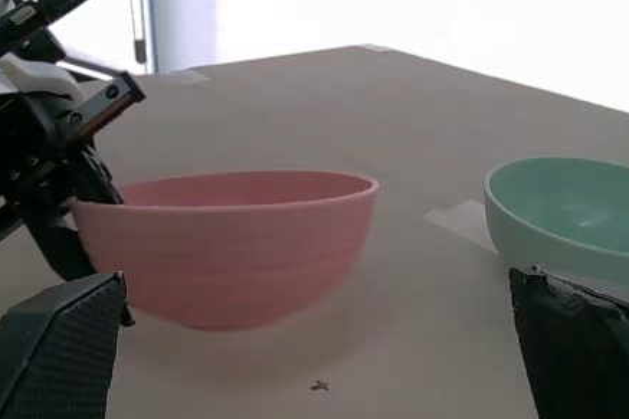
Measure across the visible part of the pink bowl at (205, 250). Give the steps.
Real span ≈ 11.7 cm
Edges: (88, 250), (360, 250)
Apparent span = 360 - 88 = 272 px
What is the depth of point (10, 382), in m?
0.064
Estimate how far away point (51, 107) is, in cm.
26.0
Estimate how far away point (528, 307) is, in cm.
9.3
